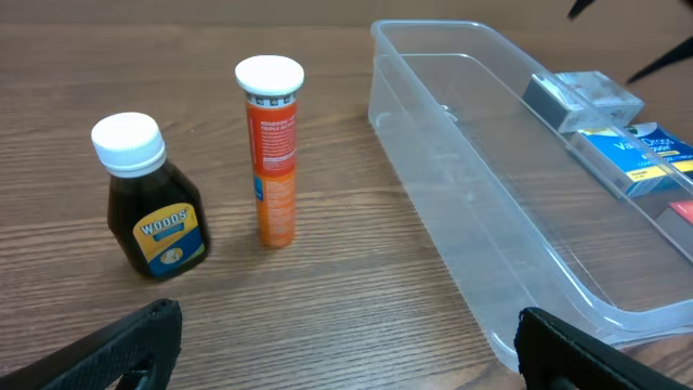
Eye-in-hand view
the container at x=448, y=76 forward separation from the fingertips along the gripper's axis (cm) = 33
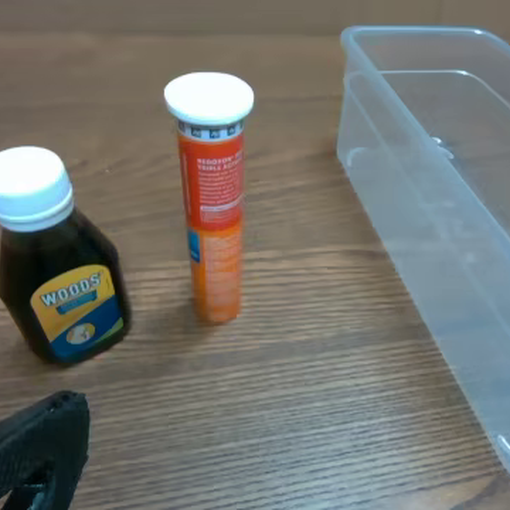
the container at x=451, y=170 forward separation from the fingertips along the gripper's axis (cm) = 15
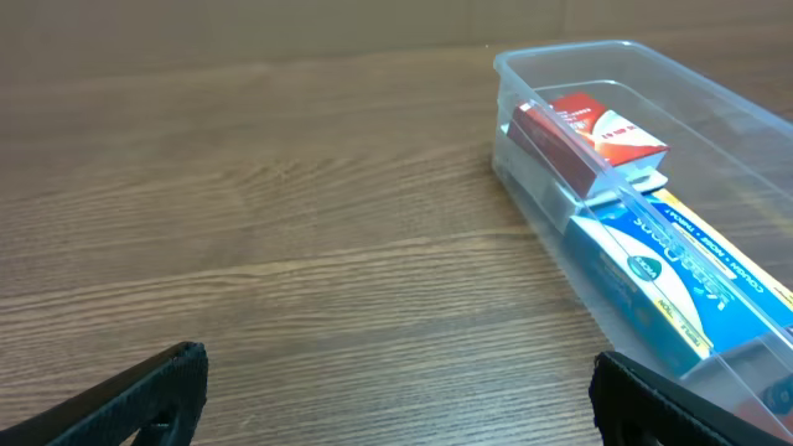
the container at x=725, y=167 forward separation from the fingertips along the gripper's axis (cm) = 20
